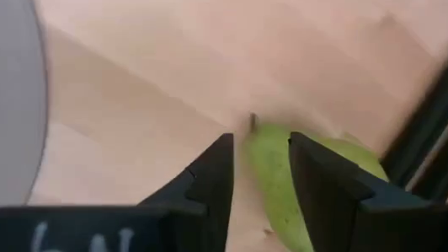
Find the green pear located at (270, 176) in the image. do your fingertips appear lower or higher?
Higher
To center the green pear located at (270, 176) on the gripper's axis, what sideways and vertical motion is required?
0.013 meters right / 0.056 meters down
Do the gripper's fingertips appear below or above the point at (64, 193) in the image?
Above
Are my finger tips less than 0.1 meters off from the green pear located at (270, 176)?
Yep
